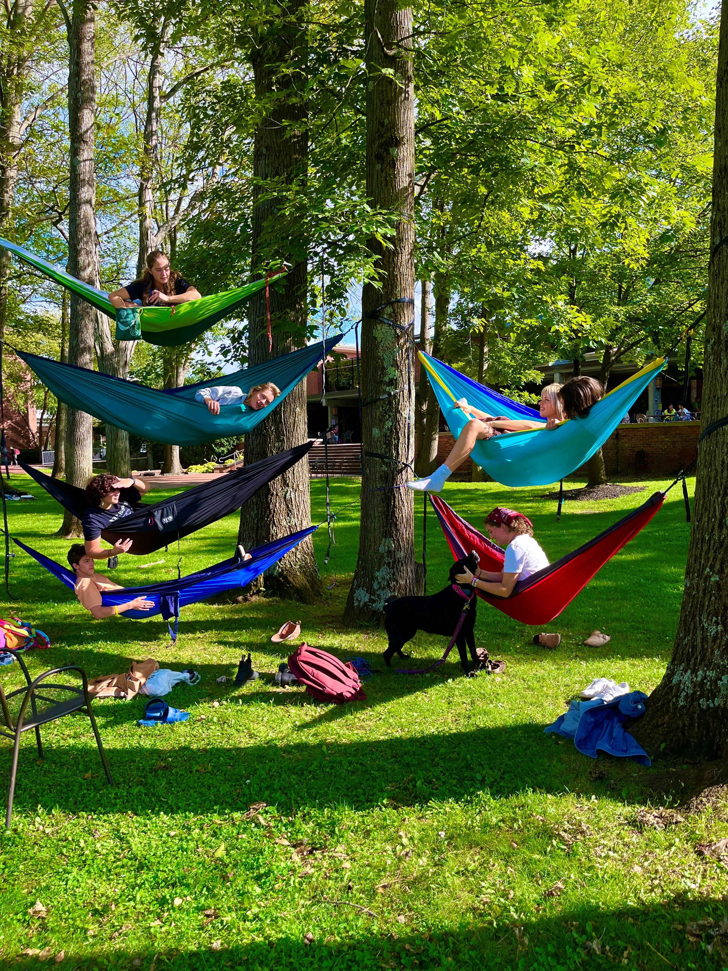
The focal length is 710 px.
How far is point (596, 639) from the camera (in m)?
4.672
